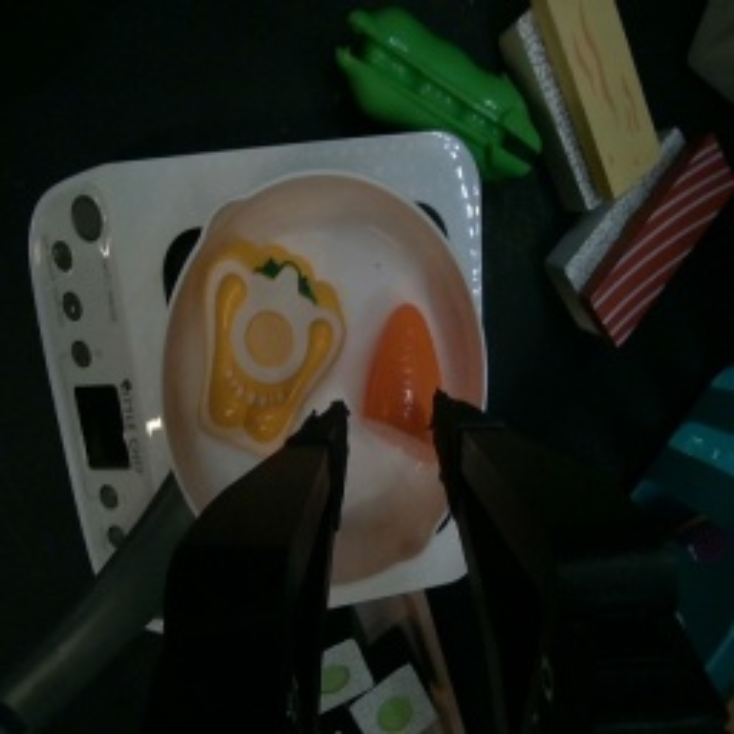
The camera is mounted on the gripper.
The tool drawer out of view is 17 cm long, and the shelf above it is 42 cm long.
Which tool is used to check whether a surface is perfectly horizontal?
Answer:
A spirit level
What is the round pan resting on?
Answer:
The pan is on a white toy stove with a control panel.
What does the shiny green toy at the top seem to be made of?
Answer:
Plastic
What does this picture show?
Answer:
A dark gripper reaches over a toy pan holding yellow and orange play food on a white toy stove, with more play food around it on a dark surface.
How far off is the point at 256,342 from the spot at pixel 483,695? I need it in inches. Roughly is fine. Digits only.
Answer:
8
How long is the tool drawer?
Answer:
17 cm
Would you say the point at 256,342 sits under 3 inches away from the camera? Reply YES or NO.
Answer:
NO
